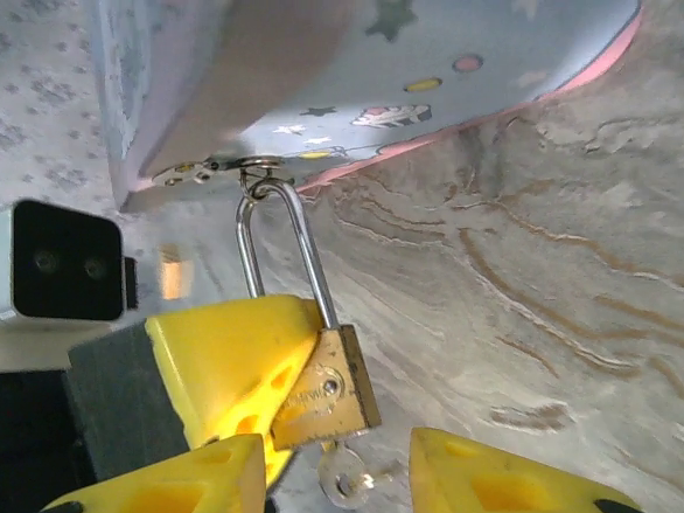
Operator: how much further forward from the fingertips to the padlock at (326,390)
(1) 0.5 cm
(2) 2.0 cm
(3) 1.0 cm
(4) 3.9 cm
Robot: (2)
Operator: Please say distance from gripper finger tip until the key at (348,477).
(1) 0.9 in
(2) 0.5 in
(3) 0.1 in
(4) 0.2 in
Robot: (1)
